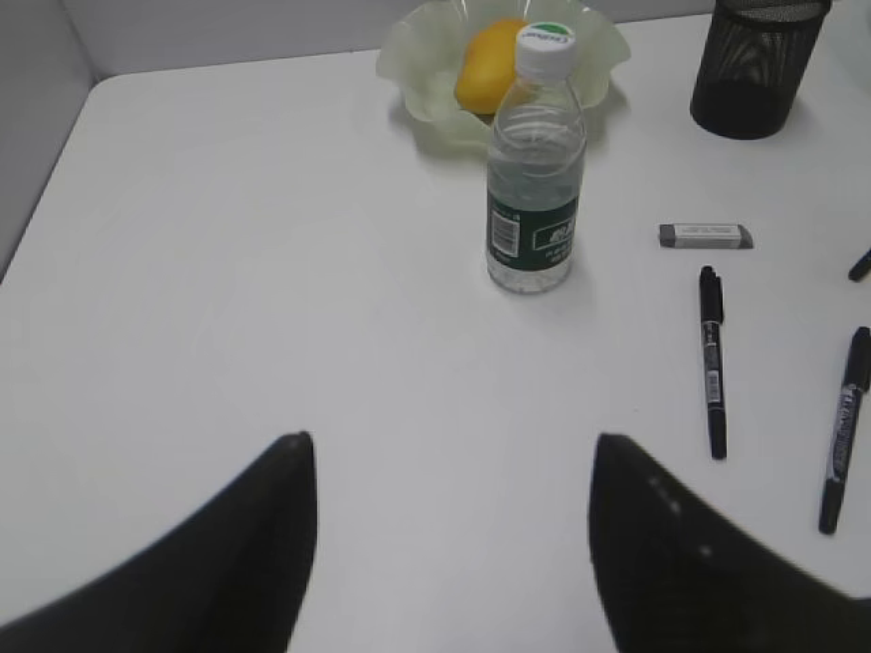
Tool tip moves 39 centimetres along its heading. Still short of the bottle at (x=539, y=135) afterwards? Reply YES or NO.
NO.
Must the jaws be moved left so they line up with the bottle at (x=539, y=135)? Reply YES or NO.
NO.
